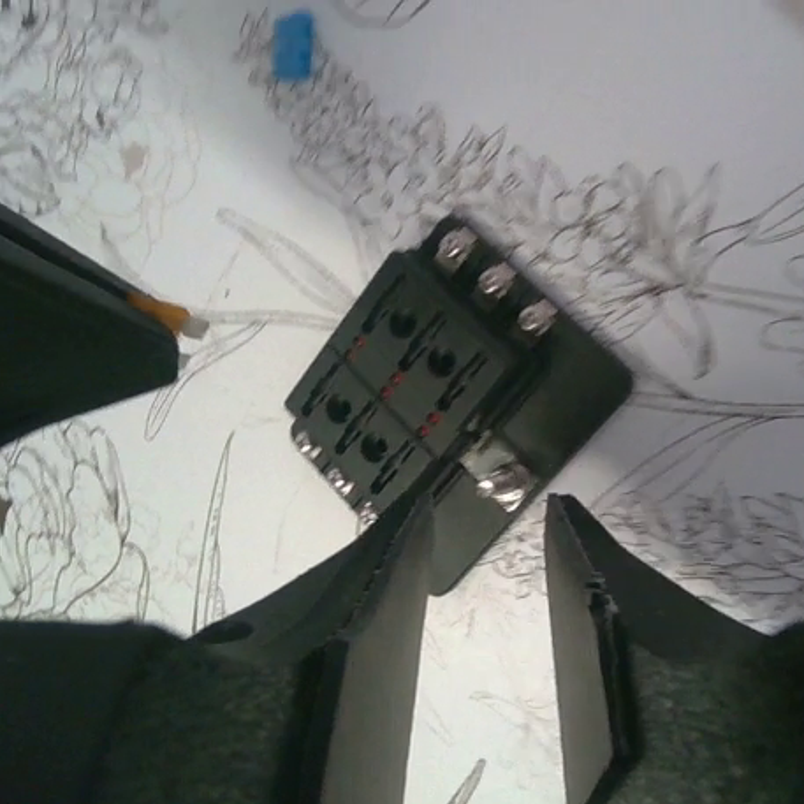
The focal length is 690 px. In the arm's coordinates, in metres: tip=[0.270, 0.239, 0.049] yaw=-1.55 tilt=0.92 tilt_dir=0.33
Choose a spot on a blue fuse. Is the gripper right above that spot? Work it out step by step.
Blue fuse: at (291, 51)
Where the gripper would land: (533, 490)
Error right in the picture ≈ -0.076 m
Error up in the picture ≈ 0.133 m
Picture right, in the arm's axes = (cos(yaw), sin(yaw)) = (cos(-1.55), sin(-1.55)) = (0.021, -1.000)
Picture up, in the arm's axes = (-sin(yaw), cos(yaw)) = (1.000, 0.021)
Move = error right × picture right + error up × picture up = -0.076 × (0.021, -1.000) + 0.133 × (1.000, 0.021) = (0.131, 0.079) m
New position = tip + move = (0.270, 0.239) + (0.131, 0.079) = (0.401, 0.318) m
Distance to move = √(0.131² + 0.079²) = 0.153 m
Lined up (within 0.02 m)? 0.153 ≥ 0.02, so no
